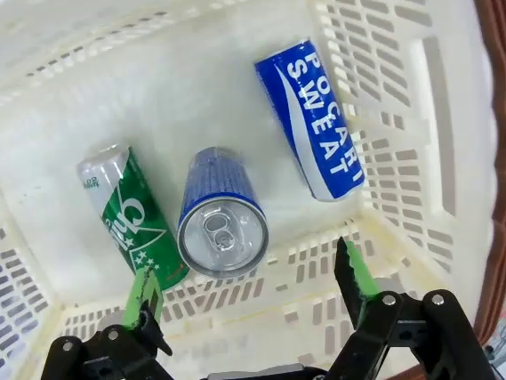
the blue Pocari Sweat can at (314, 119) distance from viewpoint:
23.9 centimetres.
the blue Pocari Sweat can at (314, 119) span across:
4.8 centimetres.
